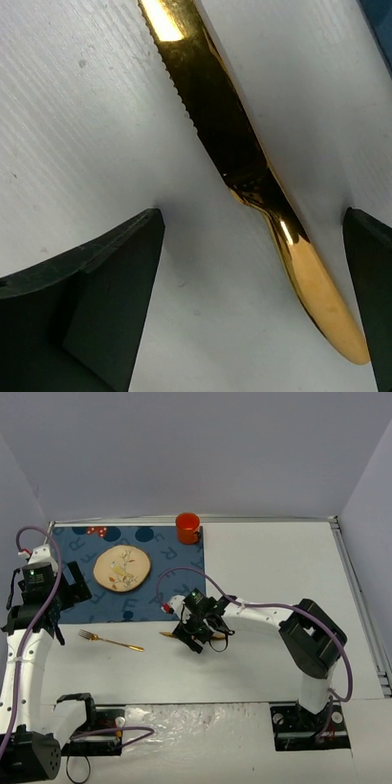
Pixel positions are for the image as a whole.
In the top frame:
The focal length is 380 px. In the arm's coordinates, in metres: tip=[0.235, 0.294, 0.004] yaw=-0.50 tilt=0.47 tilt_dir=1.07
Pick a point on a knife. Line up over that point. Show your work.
Knife: pixel (208, 96)
Spot straight below the gripper: (250, 213)
Gap right in the picture ≈ -0.014 m
Gap up in the picture ≈ 0.048 m
Picture right, in the arm's axes = (cos(yaw), sin(yaw)) = (cos(-0.50), sin(-0.50)) = (0.878, -0.479)
Picture up, in the arm's axes = (-sin(yaw), cos(yaw)) = (0.479, 0.878)
Move = gap right × picture right + gap up × picture up = -0.014 × (0.878, -0.479) + 0.048 × (0.479, 0.878) = (0.011, 0.049) m
Target = tip + move = (0.235, 0.294) + (0.011, 0.049) = (0.246, 0.343) m
Distance to move = √(0.011² + 0.049²) = 0.050 m
Lined up before moving (within 0.02 m)? 0.050 ≥ 0.02, so no
